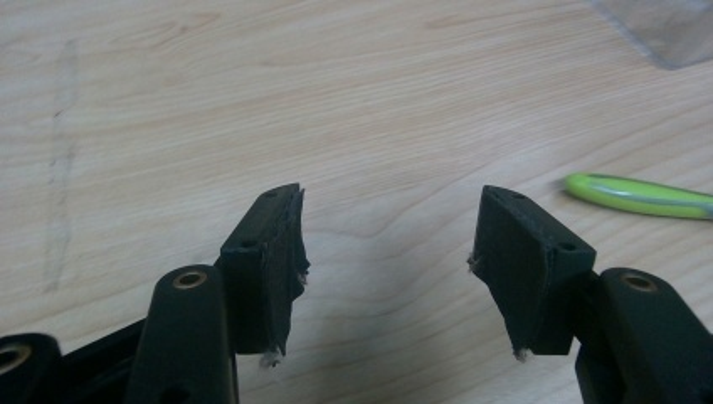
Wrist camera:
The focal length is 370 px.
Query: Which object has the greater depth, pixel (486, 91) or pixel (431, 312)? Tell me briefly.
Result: Pixel (486, 91), it's more distant.
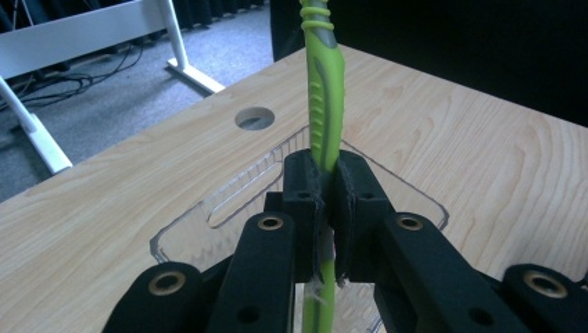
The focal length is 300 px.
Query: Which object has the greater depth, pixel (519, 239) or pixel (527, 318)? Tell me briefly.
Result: Pixel (519, 239), it's more distant.
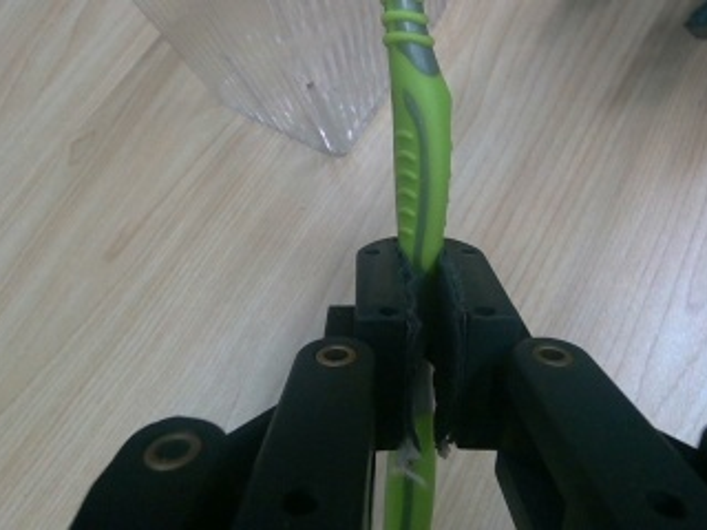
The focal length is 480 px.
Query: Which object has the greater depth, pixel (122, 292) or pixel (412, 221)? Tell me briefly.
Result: Pixel (122, 292), it's more distant.
